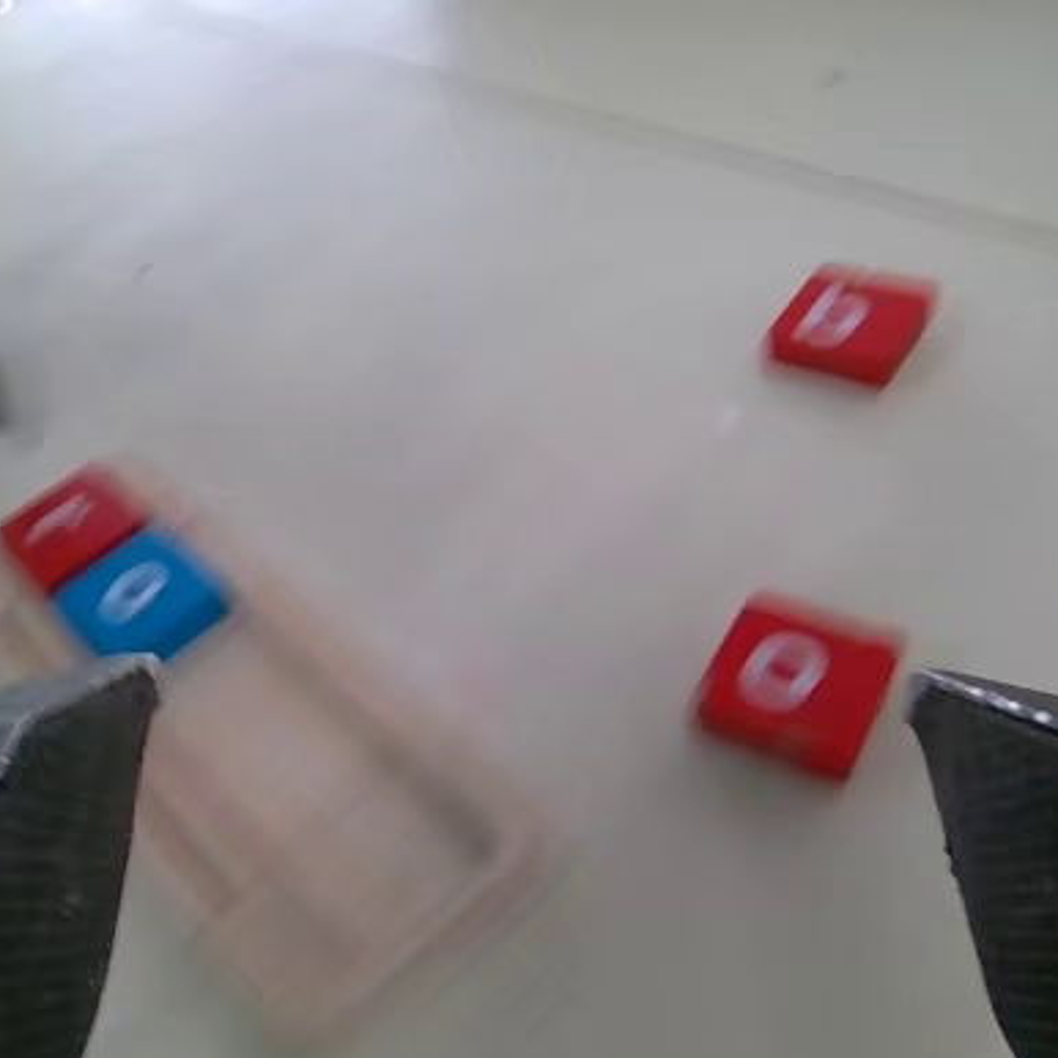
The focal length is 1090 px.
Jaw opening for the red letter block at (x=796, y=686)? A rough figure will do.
3cm
